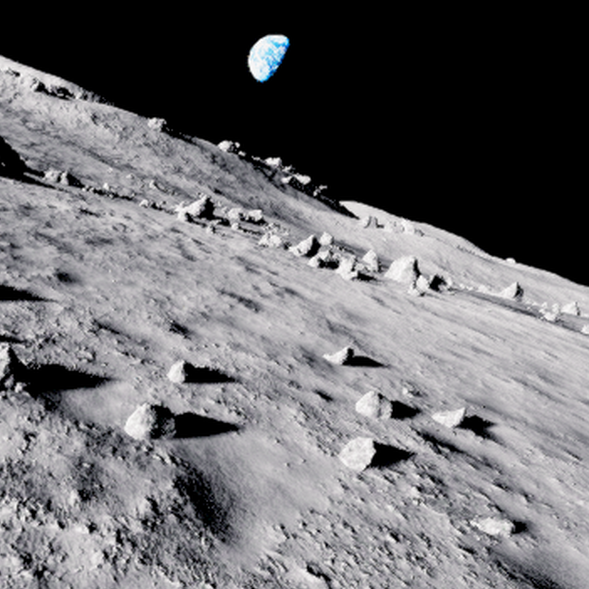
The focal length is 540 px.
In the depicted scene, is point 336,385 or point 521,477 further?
point 336,385

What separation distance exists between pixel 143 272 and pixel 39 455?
709cm

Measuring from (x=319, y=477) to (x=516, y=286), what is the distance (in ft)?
113

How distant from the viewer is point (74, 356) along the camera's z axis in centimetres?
545

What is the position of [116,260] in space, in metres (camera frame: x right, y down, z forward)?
(-3.55, -0.65, 10.89)

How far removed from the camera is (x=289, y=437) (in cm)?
495

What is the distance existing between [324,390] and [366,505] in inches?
95.8

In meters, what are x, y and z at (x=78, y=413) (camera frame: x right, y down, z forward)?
(-1.73, 0.96, 4.32)

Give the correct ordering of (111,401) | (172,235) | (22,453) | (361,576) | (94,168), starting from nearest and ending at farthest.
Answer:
1. (361,576)
2. (22,453)
3. (111,401)
4. (172,235)
5. (94,168)

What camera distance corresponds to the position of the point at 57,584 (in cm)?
261

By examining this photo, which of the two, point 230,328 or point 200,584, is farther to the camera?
point 230,328

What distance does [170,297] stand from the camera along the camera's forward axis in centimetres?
903

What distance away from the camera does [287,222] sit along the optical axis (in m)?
71.8

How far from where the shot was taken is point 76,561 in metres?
2.79

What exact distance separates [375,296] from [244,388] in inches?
399

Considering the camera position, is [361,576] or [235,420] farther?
[235,420]

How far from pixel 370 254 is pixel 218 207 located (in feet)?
47.8

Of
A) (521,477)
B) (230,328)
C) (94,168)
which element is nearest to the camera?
(521,477)

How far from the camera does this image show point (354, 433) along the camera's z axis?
17.9 ft

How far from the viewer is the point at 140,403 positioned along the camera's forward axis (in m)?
4.80

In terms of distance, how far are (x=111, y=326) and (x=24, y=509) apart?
12.5 feet

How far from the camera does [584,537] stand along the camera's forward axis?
15.0 feet

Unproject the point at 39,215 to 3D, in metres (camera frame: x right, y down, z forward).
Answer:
(-6.51, -1.98, 14.01)
